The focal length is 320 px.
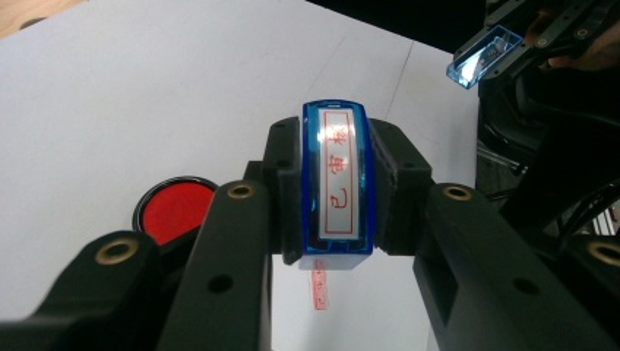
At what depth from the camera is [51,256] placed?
0.209 meters

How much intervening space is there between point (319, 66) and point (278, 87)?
0.070 m

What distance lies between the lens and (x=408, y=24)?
56.6 cm

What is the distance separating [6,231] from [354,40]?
41.8 cm

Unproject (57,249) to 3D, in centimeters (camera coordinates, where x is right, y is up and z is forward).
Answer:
(-17.1, -5.0, 21.3)

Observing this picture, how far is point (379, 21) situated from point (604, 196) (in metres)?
0.680

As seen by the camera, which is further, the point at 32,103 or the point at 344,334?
the point at 32,103

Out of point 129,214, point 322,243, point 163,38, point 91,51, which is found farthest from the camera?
point 163,38

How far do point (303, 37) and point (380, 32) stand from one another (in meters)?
0.124

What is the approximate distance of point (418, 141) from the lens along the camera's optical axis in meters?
0.344

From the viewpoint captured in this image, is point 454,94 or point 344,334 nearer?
point 344,334

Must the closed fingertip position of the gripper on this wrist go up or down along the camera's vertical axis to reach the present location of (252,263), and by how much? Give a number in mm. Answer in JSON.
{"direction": "down", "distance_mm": 21}

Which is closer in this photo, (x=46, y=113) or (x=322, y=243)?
(x=322, y=243)

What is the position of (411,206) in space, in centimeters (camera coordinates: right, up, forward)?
(2.7, -0.8, 8.6)

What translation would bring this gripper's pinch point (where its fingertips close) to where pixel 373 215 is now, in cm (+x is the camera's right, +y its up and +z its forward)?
(1.4, -1.6, -1.5)

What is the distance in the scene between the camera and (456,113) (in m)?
0.387

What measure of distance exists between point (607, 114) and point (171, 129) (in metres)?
0.402

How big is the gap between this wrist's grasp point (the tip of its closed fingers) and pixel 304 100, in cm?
25.3

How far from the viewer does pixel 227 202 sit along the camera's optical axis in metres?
0.075

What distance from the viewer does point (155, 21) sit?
383mm

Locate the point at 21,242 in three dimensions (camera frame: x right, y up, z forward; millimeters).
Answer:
(-194, -44, 211)

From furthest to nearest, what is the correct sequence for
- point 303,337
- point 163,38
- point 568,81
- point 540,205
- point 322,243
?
point 540,205, point 163,38, point 568,81, point 303,337, point 322,243

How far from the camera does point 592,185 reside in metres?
0.360

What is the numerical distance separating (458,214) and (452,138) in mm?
317

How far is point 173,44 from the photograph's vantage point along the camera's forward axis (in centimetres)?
36.3

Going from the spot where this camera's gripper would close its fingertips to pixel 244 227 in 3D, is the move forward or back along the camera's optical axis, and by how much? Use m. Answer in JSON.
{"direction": "back", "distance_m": 0.041}

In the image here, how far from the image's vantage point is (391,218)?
0.284ft
